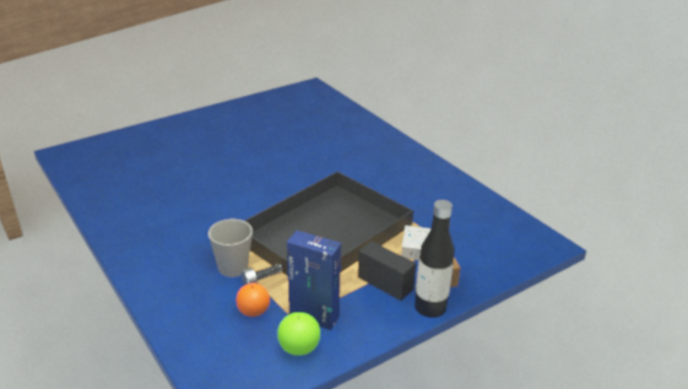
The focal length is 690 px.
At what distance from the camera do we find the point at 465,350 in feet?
6.768

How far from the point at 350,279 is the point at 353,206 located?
0.246 meters

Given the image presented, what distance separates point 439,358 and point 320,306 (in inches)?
36.77

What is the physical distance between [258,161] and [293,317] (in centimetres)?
64.0

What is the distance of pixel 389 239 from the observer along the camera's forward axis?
1.450 metres

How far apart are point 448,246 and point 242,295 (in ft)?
1.235

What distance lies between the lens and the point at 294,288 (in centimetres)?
120.9

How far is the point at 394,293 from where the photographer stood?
4.259 ft

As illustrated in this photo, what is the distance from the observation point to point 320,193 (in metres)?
1.586

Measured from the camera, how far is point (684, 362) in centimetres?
204.8

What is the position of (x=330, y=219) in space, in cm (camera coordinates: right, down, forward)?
(-3.0, 5.4, 150.7)

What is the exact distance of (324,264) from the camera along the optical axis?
114.9 cm

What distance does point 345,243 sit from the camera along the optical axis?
1.435m

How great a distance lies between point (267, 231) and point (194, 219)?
0.174m

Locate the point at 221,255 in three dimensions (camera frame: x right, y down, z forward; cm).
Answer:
(-23.5, 11.7, 130.5)

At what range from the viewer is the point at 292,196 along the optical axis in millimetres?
1515

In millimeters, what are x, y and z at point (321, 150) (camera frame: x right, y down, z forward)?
(-57, -114, 1769)
